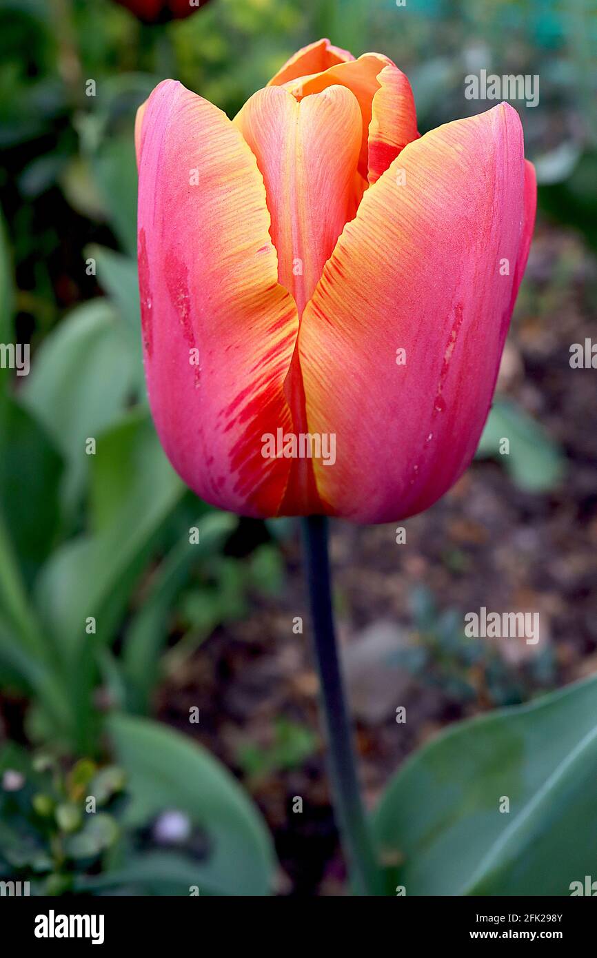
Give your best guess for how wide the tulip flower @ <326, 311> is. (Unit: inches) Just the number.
2.0
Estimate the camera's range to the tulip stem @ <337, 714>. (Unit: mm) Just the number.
227
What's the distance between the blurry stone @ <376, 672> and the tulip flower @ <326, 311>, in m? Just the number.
0.208
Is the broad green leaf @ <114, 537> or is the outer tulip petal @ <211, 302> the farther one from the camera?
broad green leaf
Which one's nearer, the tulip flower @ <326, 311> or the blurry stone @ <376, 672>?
tulip flower
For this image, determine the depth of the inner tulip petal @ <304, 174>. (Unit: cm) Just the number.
17.9
